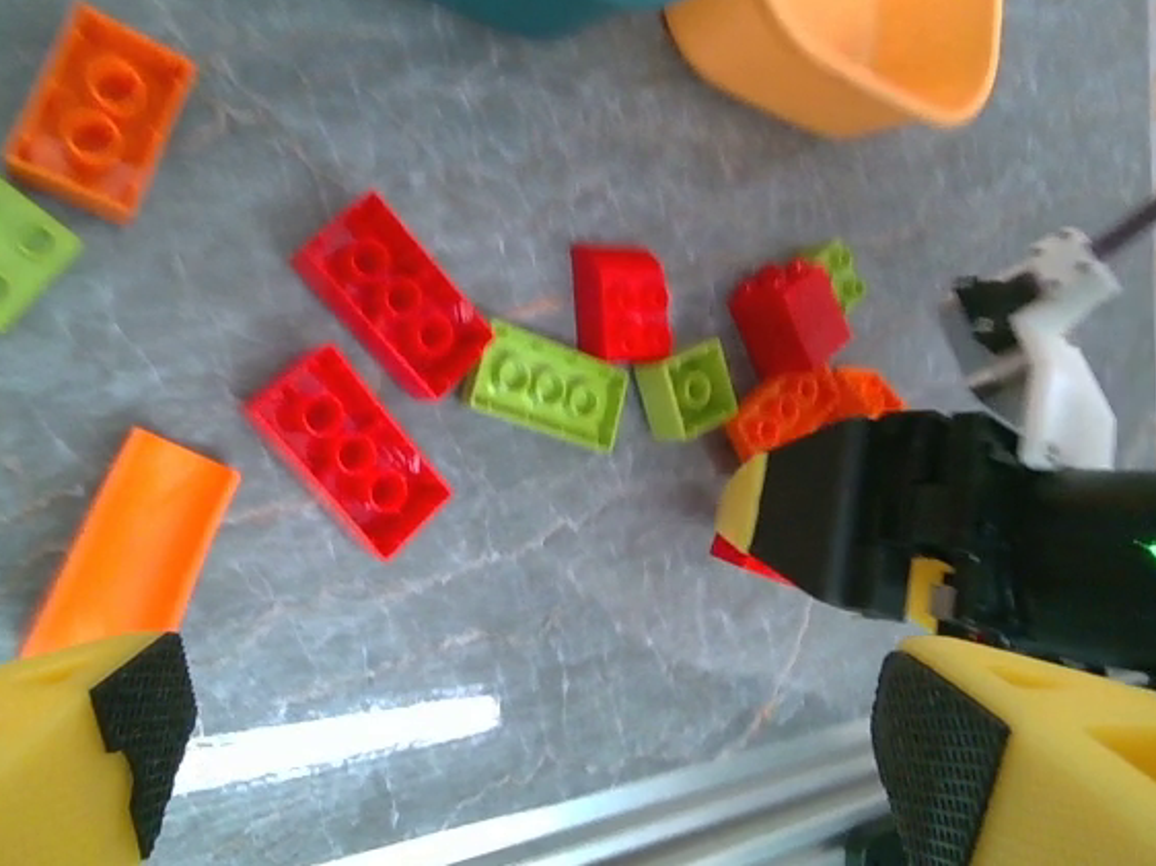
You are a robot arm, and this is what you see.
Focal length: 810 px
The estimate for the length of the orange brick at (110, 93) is 5.0 cm.
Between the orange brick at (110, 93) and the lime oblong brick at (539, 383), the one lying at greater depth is the lime oblong brick.
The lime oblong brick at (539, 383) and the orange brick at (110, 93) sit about 16.3 cm from each other.
